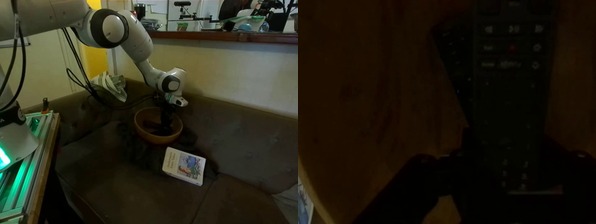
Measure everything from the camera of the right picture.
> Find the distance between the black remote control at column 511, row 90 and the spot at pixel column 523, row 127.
2.6 centimetres.
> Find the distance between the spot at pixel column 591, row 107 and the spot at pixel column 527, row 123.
10.4 centimetres.
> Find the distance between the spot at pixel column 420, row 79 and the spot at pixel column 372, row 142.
7.3 centimetres.
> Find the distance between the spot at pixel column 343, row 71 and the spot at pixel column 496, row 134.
11.8 centimetres.
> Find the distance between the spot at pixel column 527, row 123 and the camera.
13.6 centimetres.
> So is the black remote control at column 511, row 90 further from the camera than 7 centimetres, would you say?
Yep.
